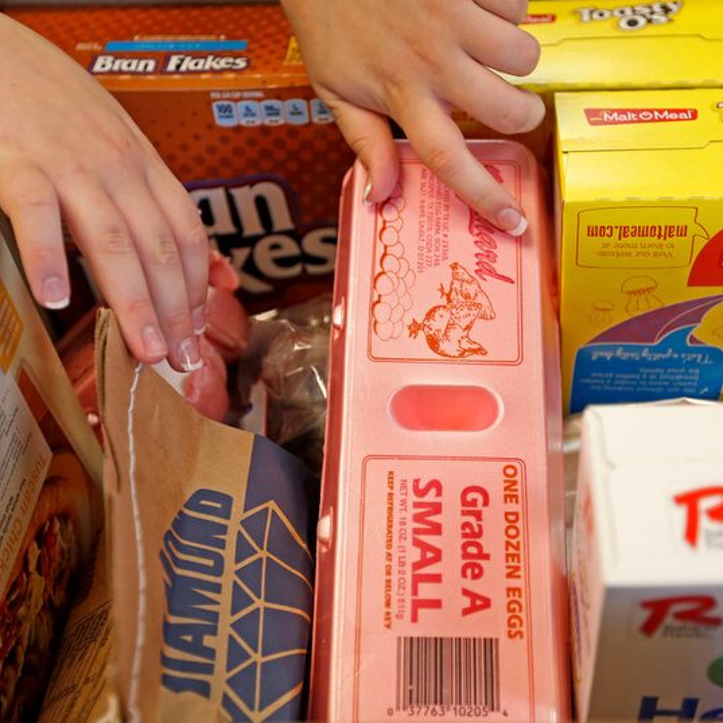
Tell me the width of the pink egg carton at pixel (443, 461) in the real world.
The real-world width of the pink egg carton at pixel (443, 461) is close to 4.1in.
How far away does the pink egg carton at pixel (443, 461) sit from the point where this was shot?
The camera is separated from the pink egg carton at pixel (443, 461) by 25.5in.
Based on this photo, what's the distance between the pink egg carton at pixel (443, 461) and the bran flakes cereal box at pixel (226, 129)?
The 3D distance between the pink egg carton at pixel (443, 461) and the bran flakes cereal box at pixel (226, 129) comes to 10.3in.
